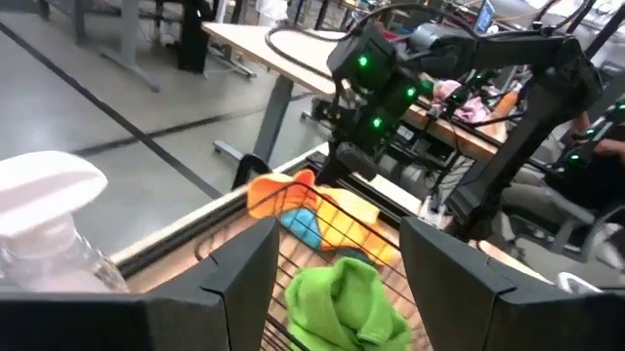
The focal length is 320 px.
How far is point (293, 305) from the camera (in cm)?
37.4
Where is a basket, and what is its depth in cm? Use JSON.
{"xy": [298, 256], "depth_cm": 54.6}
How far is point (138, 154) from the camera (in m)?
1.960
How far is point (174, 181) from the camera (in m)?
1.871
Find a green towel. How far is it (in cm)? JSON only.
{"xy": [344, 317], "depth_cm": 36.0}
